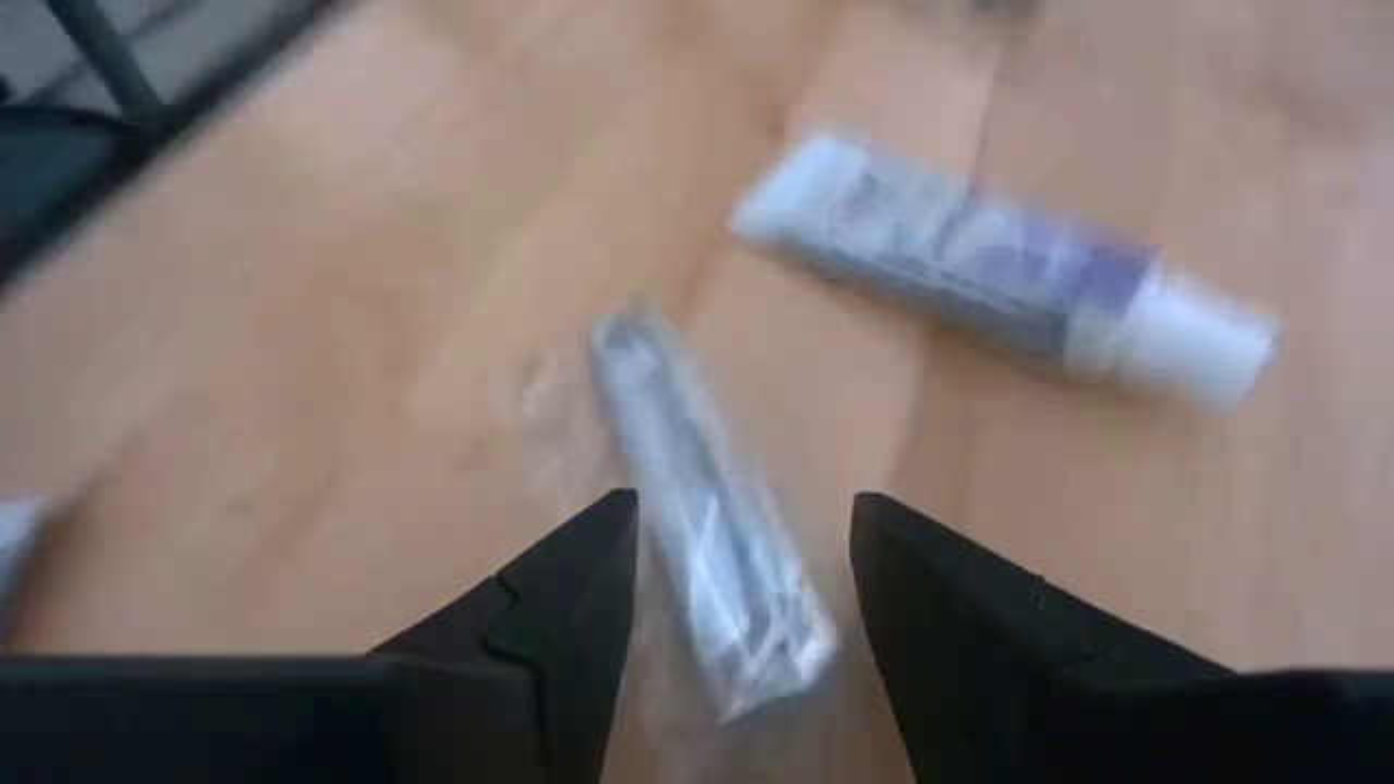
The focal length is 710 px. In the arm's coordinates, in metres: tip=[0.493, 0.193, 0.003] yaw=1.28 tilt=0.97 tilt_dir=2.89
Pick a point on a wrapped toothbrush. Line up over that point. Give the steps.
Wrapped toothbrush: at (702, 519)
Spot straight below the gripper: (758, 523)
Offset right in the picture ≈ -0.009 m
Offset up in the picture ≈ 0.001 m
Picture right, in the arm's axes = (cos(yaw), sin(yaw)) = (cos(1.28), sin(1.28)) = (0.287, 0.958)
Picture up, in the arm's axes = (-sin(yaw), cos(yaw)) = (-0.958, 0.287)
Move = offset right × picture right + offset up × picture up = -0.009 × (0.287, 0.958) + 0.001 × (-0.958, 0.287) = (-0.004, -0.008) m
New position = tip + move = (0.493, 0.193) + (-0.004, -0.008) = (0.489, 0.185) m
Length of the move = √((-0.004)² + (-0.008)²) = 0.009 m
Lined up before moving (within 0.02 m)? 0.009 < 0.02, so yes
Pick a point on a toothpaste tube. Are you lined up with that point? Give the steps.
Toothpaste tube: at (1003, 275)
Spot straight below the gripper: (758, 523)
Offset right in the picture ≈ 0.048 m
Offset up in the picture ≈ 0.047 m
Picture right, in the arm's axes = (cos(yaw), sin(yaw)) = (cos(1.28), sin(1.28)) = (0.287, 0.958)
Picture up, in the arm's axes = (-sin(yaw), cos(yaw)) = (-0.958, 0.287)
Move = offset right × picture right + offset up × picture up = 0.048 × (0.287, 0.958) + 0.047 × (-0.958, 0.287) = (-0.031, 0.059) m
New position = tip + move = (0.493, 0.193) + (-0.031, 0.059) = (0.462, 0.252) m
Length of the move = √((-0.031)² + 0.059²) = 0.067 m
Lined up (within 0.02 m)? 0.067 ≥ 0.02, so no
